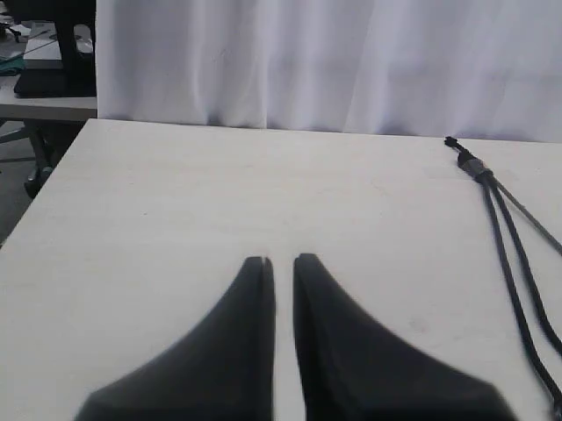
> In this picture, how far from the camera is the spot at <90, 281>?
0.409 m
> Work out whether the spot at <88, 282> or the spot at <466, 94> is the more distant one.
the spot at <466, 94>
> For this image, determine the depth of the spot at <471, 54>.
0.659 m
> For the log: distance between the spot at <75, 349> and the spot at <88, 282>?
0.073 m
> Which is the more distant of the spot at <326, 186> and the spot at <75, 349>?
the spot at <326, 186>
> Is the spot at <383, 140> nearer than 0.4 m to the camera or not? Reply YES or NO.
NO
> Give me the direct distance from the spot at <471, 54> to the spot at <383, 140>.
0.180 m
